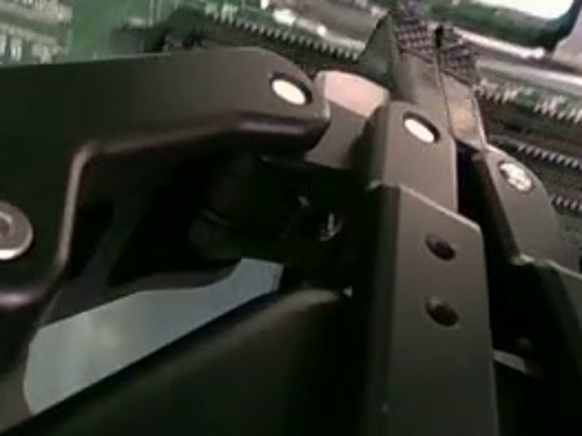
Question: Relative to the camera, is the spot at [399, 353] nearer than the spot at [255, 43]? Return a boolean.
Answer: True

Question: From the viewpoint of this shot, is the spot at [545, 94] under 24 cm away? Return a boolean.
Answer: True

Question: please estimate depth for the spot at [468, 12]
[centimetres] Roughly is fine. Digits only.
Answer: 16

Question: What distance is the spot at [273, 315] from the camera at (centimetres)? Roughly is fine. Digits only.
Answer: 9

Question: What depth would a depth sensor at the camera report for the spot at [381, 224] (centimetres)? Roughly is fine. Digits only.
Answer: 9

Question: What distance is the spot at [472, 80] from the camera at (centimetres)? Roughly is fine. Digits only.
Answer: 15

